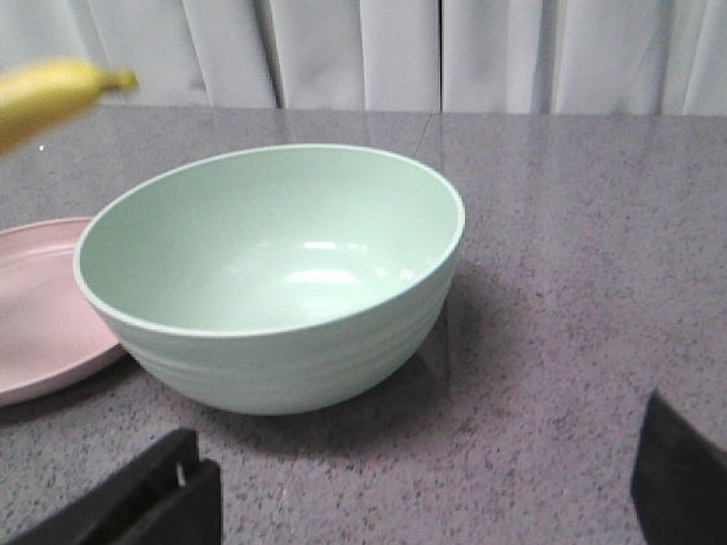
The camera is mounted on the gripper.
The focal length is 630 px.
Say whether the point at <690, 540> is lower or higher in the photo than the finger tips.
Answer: Lower
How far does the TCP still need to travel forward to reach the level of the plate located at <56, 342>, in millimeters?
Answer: 267 millimeters
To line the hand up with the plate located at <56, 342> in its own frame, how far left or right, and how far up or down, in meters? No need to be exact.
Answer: Left: 0.23 meters, down: 0.10 meters
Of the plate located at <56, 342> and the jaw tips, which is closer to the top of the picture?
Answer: The plate located at <56, 342>
